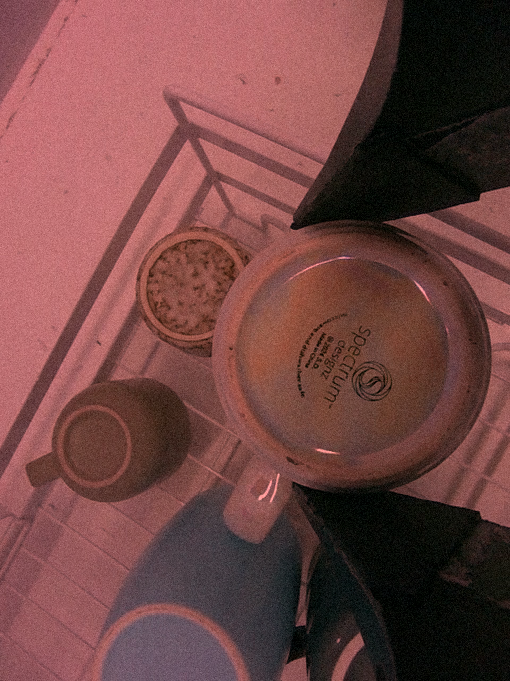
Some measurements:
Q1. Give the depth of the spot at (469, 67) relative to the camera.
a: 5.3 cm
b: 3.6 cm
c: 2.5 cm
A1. a: 5.3 cm

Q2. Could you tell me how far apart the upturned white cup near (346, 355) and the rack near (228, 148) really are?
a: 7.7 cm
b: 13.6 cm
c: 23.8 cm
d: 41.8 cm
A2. b: 13.6 cm

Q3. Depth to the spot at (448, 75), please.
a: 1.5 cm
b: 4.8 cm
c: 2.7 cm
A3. b: 4.8 cm

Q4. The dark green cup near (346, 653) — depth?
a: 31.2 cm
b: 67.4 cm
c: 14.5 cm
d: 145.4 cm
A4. c: 14.5 cm

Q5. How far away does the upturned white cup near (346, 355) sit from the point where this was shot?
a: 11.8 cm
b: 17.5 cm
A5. a: 11.8 cm

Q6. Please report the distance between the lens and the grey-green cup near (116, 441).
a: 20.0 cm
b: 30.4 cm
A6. a: 20.0 cm

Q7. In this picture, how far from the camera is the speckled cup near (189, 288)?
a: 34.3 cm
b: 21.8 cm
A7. b: 21.8 cm

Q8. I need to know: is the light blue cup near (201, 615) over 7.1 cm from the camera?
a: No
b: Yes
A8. b: Yes

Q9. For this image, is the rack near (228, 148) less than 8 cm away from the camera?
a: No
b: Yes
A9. a: No

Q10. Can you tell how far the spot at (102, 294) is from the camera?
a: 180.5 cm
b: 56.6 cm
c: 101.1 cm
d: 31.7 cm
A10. d: 31.7 cm

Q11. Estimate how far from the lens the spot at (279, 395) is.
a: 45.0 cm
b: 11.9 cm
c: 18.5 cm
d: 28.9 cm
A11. b: 11.9 cm

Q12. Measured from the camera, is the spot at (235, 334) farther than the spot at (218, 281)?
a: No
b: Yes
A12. a: No

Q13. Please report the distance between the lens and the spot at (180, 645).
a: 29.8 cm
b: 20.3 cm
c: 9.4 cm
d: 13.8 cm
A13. d: 13.8 cm

